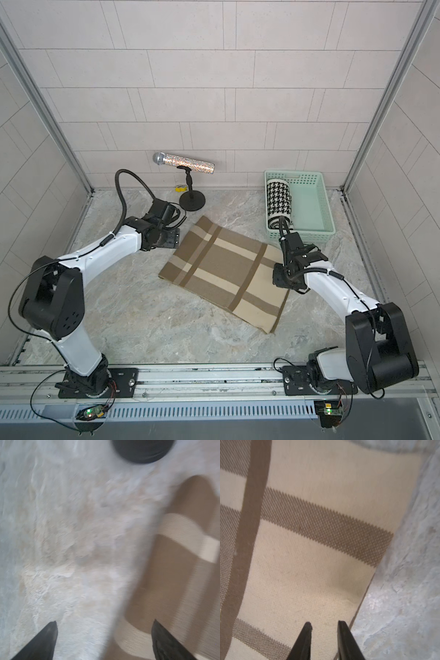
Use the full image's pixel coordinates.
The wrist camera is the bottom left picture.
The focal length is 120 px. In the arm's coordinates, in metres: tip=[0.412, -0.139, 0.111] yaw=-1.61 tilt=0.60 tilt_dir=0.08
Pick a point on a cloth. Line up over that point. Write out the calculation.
Cloth: pixel (219, 592)
Spot straight below the gripper: (111, 596)
Offset right in the picture ≈ 0.157 m
Offset up in the picture ≈ 0.008 m
Picture right, in the arm's axes = (cos(yaw), sin(yaw)) = (cos(-1.61), sin(-1.61)) = (-0.039, -0.999)
Picture up, in the arm's axes = (-sin(yaw), cos(yaw)) = (0.999, -0.039)
Move = offset right * picture right + offset up * picture up = 0.157 * (-0.039, -0.999) + 0.008 * (0.999, -0.039) = (0.002, -0.157) m
Goal = tip + move = (0.412, -0.139) + (0.002, -0.157) = (0.414, -0.296) m
Distance to move = sqrt(0.002^2 + (-0.157)^2) = 0.157 m
Already lined up (within 0.02 m)? 0.157 >= 0.02, so no
